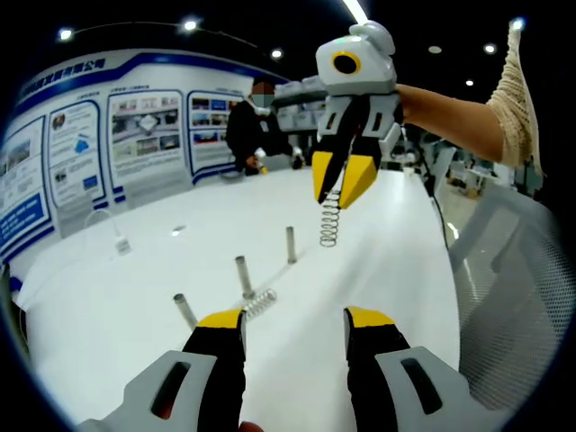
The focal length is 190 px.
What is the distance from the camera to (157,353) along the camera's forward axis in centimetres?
12.7

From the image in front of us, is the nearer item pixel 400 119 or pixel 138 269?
pixel 400 119

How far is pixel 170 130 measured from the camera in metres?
1.676

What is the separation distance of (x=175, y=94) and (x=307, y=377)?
255.7 cm

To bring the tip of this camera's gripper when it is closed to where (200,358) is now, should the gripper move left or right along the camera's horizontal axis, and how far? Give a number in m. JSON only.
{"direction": "left", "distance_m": 0.040}

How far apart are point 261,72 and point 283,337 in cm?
352.4

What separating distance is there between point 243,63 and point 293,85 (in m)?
0.926

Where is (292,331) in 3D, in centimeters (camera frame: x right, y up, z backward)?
(0.1, -11.5, -17.4)

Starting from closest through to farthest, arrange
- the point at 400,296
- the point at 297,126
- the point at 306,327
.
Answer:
the point at 306,327, the point at 400,296, the point at 297,126

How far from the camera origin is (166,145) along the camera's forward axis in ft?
5.514

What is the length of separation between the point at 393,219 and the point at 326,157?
1.223 ft

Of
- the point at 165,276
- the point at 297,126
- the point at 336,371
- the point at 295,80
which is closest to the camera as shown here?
the point at 336,371

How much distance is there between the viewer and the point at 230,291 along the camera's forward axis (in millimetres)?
235

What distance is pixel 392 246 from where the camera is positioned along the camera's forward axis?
0.322 m

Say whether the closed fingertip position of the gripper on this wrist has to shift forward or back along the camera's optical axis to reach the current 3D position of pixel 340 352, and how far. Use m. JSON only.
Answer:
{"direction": "forward", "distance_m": 0.029}

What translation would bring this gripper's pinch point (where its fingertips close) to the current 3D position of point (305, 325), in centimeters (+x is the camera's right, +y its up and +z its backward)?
(1.2, -5.2, -6.5)

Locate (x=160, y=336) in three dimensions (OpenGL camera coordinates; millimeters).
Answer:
(-148, -131, -150)

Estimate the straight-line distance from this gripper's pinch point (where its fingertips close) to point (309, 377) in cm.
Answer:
7.7

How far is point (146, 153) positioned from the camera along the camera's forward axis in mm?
1511

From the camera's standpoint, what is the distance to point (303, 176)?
1.162m

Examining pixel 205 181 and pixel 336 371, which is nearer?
pixel 336 371

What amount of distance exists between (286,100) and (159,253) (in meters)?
3.034

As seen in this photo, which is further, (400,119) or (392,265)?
(392,265)

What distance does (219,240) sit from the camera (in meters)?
0.381

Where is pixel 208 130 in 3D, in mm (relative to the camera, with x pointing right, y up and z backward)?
(-1056, 1149, -2087)

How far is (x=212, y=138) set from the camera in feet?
7.109

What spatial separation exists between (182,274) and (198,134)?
228.6 cm
